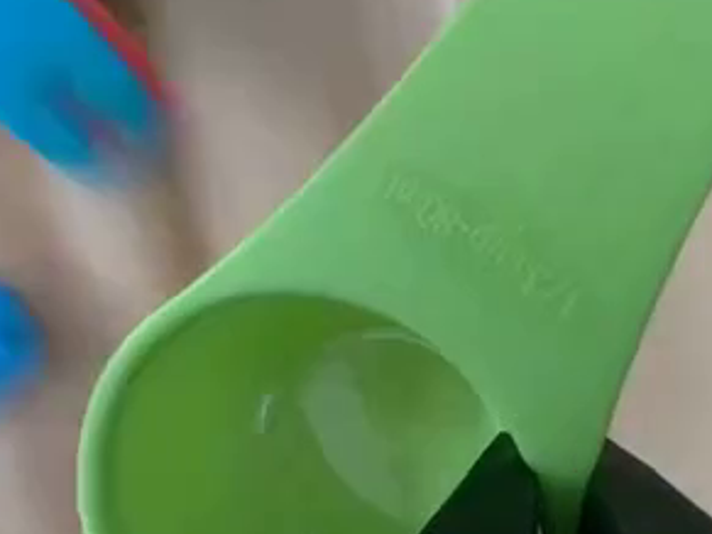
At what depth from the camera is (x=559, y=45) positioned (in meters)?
0.090

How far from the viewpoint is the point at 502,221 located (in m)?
0.090

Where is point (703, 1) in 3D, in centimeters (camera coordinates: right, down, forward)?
(3.9, -3.0, 8.7)

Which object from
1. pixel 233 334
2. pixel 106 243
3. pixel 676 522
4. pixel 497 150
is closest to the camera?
pixel 676 522

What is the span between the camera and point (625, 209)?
0.087 meters

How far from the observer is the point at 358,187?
94 mm

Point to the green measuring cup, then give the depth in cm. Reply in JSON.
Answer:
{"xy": [429, 327], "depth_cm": 9.1}

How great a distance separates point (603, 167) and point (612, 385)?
0.025 meters

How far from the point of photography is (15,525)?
0.258m

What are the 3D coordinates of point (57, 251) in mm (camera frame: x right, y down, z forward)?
(-89, -4, 260)

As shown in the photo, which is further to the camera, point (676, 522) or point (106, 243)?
point (106, 243)

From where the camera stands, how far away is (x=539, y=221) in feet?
0.293

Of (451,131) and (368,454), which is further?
(368,454)

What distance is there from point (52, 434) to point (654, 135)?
221 millimetres

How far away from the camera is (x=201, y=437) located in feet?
0.400

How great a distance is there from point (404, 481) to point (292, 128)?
0.144m

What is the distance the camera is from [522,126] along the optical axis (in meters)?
0.090

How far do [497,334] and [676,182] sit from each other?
0.027m
